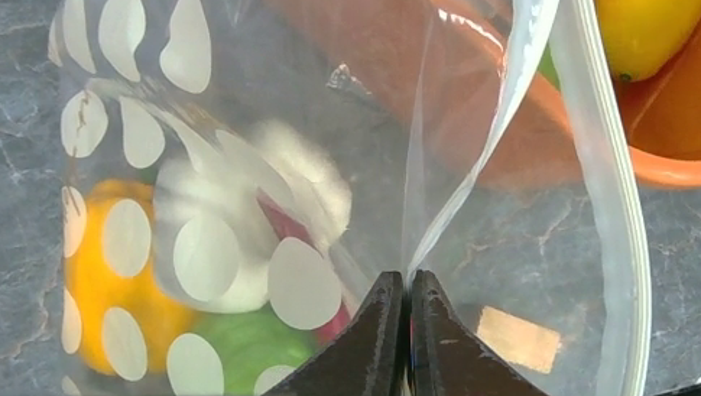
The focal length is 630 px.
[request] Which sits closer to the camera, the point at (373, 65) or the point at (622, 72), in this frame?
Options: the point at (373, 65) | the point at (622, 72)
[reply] the point at (373, 65)
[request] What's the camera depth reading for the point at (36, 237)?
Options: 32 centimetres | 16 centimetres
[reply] 32 centimetres
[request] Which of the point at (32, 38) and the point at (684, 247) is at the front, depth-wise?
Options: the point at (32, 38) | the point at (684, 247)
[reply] the point at (32, 38)
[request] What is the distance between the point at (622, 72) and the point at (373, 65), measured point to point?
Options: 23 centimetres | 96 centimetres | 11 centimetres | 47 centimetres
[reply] 23 centimetres
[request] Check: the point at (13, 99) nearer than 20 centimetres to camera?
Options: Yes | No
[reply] No
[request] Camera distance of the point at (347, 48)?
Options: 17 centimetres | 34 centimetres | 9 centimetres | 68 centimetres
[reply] 17 centimetres
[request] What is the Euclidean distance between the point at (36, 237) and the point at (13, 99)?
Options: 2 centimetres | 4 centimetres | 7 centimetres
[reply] 7 centimetres
